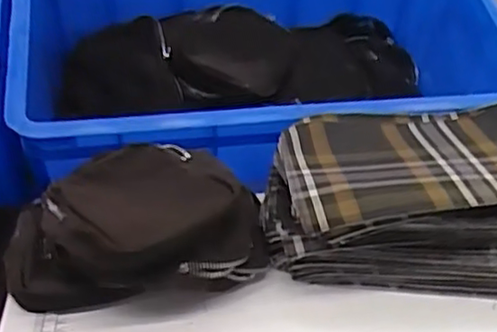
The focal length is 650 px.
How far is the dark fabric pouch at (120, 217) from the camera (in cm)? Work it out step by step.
Endpoints: (3, 253), (259, 215)
Physical size ≈ 20.7 cm
Size in the image = sqrt((259 - 3)^2 + (253 - 215)^2) = 259 px
Depth = focal length * physical size / size in the image = 650 * 20.7 / 259 = 51.9 cm
